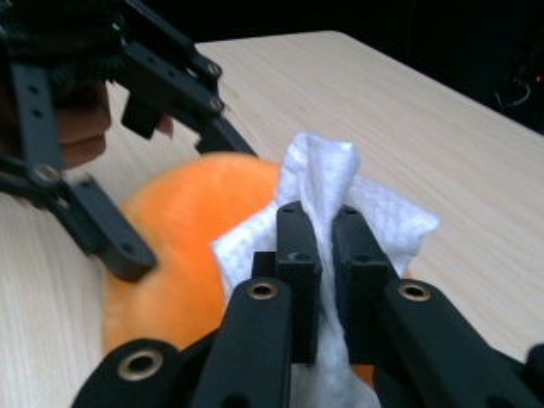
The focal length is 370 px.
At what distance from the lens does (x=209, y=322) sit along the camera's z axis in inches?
3.97

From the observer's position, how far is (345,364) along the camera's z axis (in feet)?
0.25

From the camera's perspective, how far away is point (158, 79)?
165mm

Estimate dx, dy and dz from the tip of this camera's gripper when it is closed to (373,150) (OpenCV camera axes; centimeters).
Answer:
(9.6, -6.3, 27.7)

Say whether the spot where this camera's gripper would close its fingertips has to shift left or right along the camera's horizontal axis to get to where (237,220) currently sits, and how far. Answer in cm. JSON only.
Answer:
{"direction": "left", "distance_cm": 2.1}

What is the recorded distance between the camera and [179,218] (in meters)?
0.12

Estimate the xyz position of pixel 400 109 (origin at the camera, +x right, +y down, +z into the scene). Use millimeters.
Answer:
(165, -121, 470)

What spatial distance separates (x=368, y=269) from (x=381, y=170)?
30.5cm

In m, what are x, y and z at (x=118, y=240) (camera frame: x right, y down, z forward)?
(-0.051, 0.012, 0.123)

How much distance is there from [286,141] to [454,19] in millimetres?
1431

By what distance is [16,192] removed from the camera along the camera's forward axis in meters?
0.12

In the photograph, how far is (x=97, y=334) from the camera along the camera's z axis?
8.21 inches

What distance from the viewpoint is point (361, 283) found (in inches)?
2.85

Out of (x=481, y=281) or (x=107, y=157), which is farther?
(x=107, y=157)

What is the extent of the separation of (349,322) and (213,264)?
0.147ft

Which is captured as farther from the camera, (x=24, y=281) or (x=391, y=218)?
(x=24, y=281)

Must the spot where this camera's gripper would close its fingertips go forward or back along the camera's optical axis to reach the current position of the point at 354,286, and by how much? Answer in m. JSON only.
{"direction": "back", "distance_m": 0.040}

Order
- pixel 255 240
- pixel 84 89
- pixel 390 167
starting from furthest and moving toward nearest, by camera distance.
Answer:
pixel 390 167, pixel 84 89, pixel 255 240

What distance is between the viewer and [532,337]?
237 millimetres

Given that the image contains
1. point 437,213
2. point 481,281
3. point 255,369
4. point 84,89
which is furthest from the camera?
point 437,213

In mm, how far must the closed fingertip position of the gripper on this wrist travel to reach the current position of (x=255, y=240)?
23

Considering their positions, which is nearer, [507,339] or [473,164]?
[507,339]

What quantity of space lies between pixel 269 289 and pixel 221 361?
0.02m

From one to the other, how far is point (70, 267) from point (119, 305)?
0.519ft

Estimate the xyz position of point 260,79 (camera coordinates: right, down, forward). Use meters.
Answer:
(-0.014, -0.166, 0.491)

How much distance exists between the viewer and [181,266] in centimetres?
10.5

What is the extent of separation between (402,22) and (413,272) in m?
1.41
